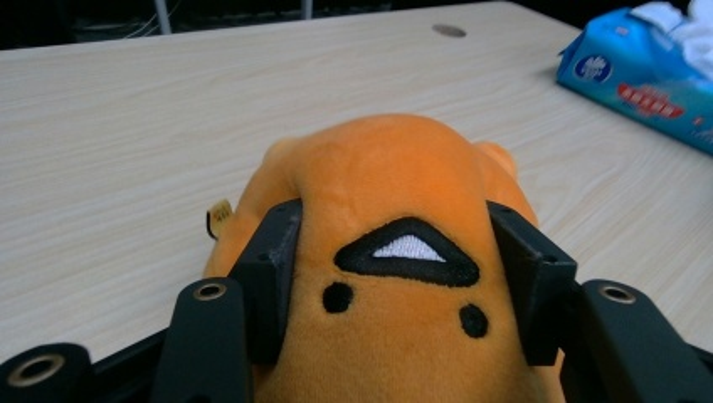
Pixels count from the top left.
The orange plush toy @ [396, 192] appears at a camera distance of 8.3 centimetres.
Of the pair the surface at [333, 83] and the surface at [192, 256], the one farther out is the surface at [333, 83].
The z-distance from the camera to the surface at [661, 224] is 26.3 centimetres.
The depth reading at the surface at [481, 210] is 8.8 centimetres.
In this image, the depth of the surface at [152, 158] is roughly 24.3 centimetres.
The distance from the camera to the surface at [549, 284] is 7.0 centimetres.
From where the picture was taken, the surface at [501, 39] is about 50.6 centimetres away.
